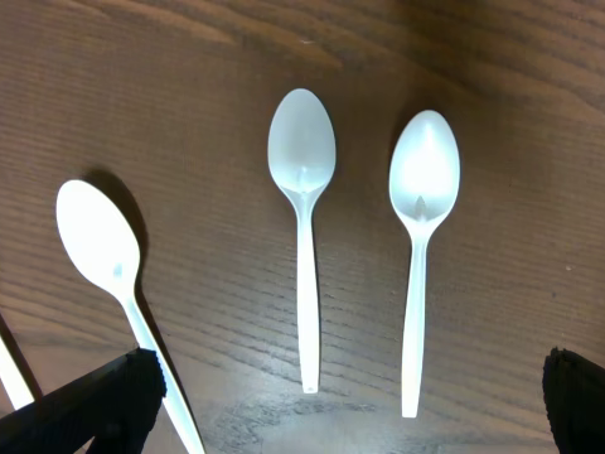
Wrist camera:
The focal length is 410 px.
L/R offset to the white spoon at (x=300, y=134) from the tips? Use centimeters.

left by 2.5 cm

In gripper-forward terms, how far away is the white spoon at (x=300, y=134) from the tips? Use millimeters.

about 152 mm

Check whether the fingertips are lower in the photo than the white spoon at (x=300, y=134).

yes

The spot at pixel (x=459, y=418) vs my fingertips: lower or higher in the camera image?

lower

